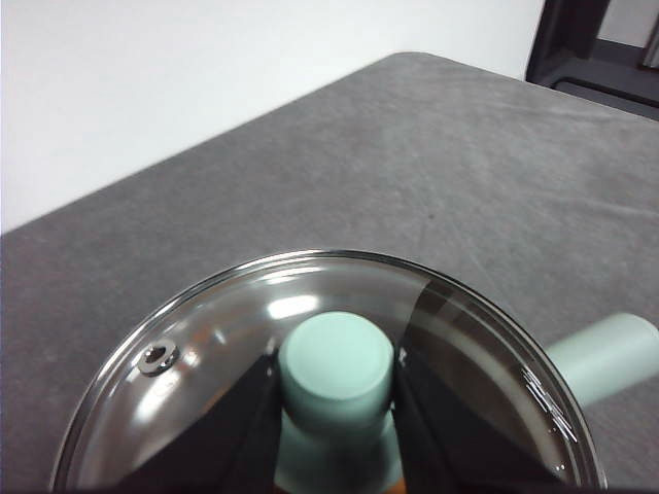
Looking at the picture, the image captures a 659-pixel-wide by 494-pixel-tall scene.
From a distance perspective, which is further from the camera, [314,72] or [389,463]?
[314,72]

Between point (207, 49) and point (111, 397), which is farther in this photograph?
point (207, 49)

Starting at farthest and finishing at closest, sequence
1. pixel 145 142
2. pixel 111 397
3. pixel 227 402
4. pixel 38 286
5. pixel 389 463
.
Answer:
pixel 145 142, pixel 38 286, pixel 111 397, pixel 389 463, pixel 227 402

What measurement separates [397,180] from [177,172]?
243 mm

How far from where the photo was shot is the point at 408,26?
2.536ft

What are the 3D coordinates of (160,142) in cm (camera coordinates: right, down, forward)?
(-19.8, -11.7, 52.4)

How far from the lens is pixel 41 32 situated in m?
0.391

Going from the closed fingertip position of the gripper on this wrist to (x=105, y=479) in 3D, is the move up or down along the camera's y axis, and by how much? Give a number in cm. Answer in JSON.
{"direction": "down", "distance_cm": 4.0}

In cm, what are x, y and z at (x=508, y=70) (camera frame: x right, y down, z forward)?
(42.3, -43.9, 116.6)

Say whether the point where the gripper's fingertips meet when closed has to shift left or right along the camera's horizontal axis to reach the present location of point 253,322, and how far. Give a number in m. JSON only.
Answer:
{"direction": "left", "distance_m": 0.035}

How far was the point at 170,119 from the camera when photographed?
52.1cm

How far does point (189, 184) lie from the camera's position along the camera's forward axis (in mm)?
501

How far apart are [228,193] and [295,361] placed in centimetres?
40.1

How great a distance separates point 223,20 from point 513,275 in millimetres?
403

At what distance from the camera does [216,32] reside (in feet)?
1.687

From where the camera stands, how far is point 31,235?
441 mm

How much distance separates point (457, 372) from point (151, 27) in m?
0.448

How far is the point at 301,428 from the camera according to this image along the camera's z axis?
0.363 feet

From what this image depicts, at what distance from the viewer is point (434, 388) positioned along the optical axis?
9.4 centimetres

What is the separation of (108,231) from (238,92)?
0.237 m

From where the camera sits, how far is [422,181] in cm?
50.8

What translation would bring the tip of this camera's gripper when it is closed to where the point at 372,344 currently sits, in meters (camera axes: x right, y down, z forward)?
(0.008, -0.006, -0.009)

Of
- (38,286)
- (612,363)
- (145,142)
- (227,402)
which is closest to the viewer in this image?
(227,402)

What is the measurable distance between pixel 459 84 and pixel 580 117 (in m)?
0.171

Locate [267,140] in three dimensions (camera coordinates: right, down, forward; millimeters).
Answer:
(-85, -130, 570)

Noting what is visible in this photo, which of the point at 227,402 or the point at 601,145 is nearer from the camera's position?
the point at 227,402

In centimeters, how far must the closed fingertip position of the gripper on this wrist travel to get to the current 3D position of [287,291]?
8.0
